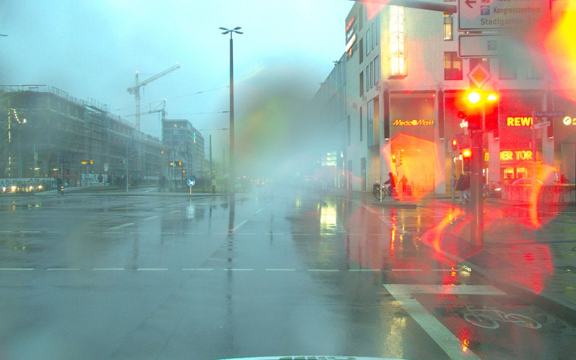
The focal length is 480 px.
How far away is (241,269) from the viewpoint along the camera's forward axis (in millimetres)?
7912

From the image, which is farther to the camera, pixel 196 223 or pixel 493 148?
pixel 493 148

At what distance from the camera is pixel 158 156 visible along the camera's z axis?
38.7 m

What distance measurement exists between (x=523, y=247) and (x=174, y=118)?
32.3 m

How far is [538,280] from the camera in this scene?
698cm

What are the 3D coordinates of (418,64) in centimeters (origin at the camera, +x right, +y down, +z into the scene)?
(282, -242, 1087)

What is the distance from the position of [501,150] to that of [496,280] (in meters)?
48.6

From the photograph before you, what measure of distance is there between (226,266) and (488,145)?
151ft

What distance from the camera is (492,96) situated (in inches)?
1786

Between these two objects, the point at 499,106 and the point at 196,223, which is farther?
the point at 499,106

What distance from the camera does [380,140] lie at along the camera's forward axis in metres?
45.8

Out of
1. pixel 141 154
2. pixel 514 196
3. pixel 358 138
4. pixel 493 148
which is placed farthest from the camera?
pixel 358 138

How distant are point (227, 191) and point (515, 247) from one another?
36.2 metres

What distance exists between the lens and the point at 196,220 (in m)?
39.1

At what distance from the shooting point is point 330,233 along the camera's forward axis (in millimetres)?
56825

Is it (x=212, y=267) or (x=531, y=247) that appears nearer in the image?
(x=212, y=267)

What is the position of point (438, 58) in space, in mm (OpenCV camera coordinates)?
(3280, -2546, 10884)

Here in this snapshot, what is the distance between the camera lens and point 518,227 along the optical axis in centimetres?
1369

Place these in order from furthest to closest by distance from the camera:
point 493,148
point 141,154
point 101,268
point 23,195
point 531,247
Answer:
point 493,148, point 23,195, point 141,154, point 531,247, point 101,268

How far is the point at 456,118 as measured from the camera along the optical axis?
10.9m

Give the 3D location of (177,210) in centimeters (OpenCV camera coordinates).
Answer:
(-927, 255, 3888)

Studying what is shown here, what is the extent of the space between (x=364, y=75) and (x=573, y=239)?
4313cm

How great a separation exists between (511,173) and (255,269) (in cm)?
5501
